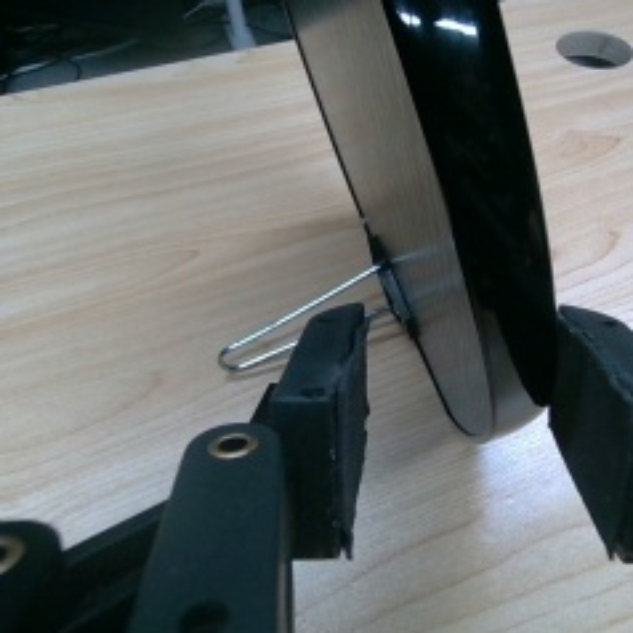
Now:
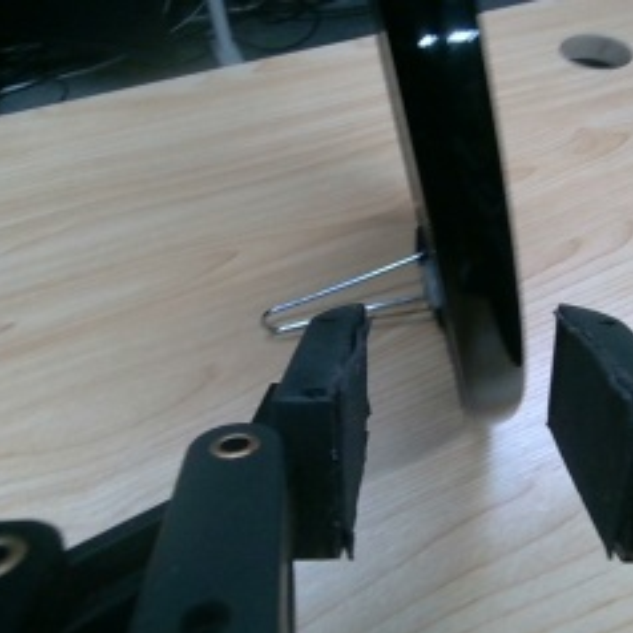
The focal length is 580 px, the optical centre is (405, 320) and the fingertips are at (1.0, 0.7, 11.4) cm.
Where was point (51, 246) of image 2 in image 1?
[10, 238]
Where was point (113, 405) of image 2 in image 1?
[53, 409]
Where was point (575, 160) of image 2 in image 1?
[561, 165]
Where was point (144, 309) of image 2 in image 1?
[97, 309]
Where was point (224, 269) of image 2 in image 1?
[183, 270]
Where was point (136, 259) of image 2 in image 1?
[95, 255]
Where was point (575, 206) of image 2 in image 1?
[557, 213]
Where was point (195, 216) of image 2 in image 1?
[159, 212]
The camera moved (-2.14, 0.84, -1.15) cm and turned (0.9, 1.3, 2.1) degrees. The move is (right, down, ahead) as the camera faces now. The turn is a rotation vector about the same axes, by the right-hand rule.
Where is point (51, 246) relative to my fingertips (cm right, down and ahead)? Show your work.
Same point in image 1: (10, 238)
Lens distortion: small
Corrected for the turn = (10, 238) rotated by (-0.9, -1.3, -2.1) degrees = (-11, 261)
Shift in x = -11 - 51 = -62 px
Pixels from centre = -11 - 405 = -416 px
Depth = (focal length × move right - pixels from centre × move ahead) / shift = (580 × (-2.14) - (-416) × (-1.15)) / (-62) = (-1241.2 - 478.4) / (-62) = -1719.6 / (-62) = 27.7 cm
Right of the camera ≈ -17.1 cm
Down from the camera ≈ -3.6 cm
Offset = (right, down, depth) - fingertips = (-17.1, -3.6, 27.7) - (1.0, 0.7, 11.4) = (-18.1, -4.3, 16.3) cm
Between the fingers? no
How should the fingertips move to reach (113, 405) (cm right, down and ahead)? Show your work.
Same point in image 1: (53, 409)
Lens distortion: small
Corrected for the turn = (53, 409) rotated by (-0.9, -1.3, -2.1) degrees = (37, 433)
Shift in x = 37 - 113 = -76 px
Pixels from centre = 37 - 405 = -368 px
Depth = (focal length × move right - pixels from centre × move ahead) / shift = (580 × (-2.14) - (-368) × (-1.15)) / (-76) = (-1241.2 - 423.2) / (-76) = -1664.4 / (-76) = 21.9 cm
Right of the camera = (x - centre x) × depth / focal length = (113 - 405) × 21.9 / 580 = -11.0 cm
Down from the camera = (y - centre y) × depth / focal length = (405 - 320) × 21.9 / 580 = 3.2 cm
Offset = (right, down, depth) - fingertips = (-11.0, 3.2, 21.9) - (1.0, 0.7, 11.4) = (-12.0, 2.5, 10.5) cm
Between the fingers? no
